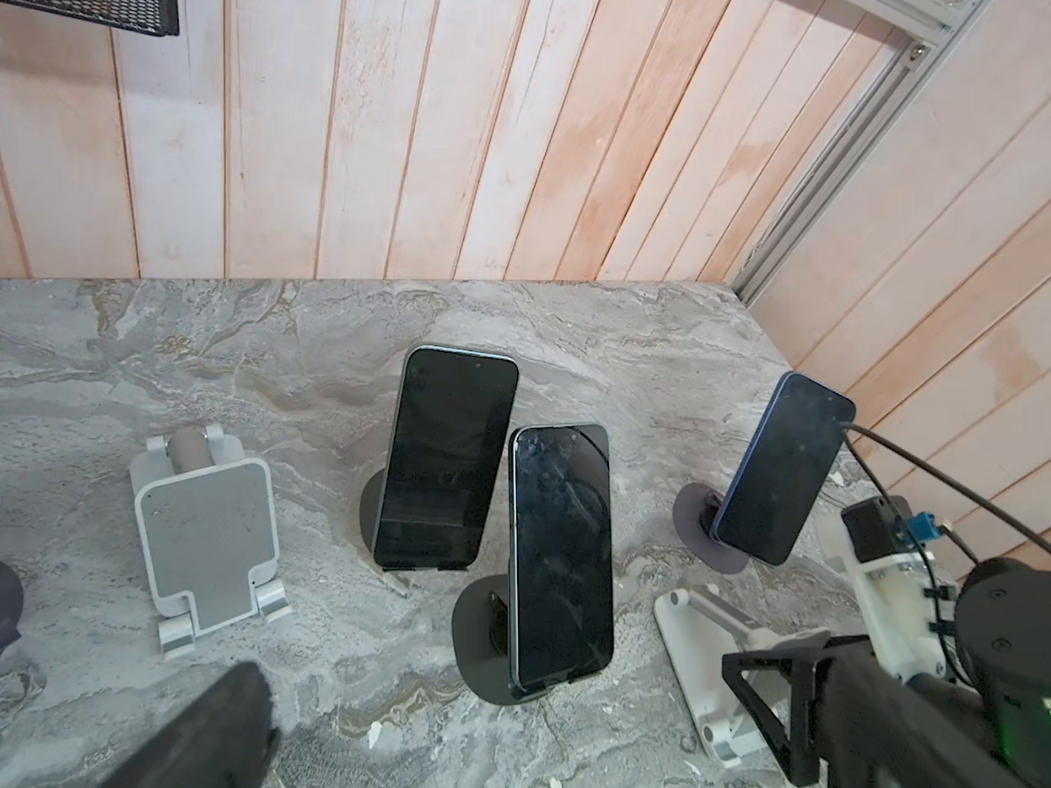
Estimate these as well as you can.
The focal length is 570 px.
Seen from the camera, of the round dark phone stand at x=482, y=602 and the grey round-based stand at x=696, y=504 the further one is the grey round-based stand.
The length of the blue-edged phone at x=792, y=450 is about 5.7 in.
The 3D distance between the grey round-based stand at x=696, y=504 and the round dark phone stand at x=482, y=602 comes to 9.4 in.
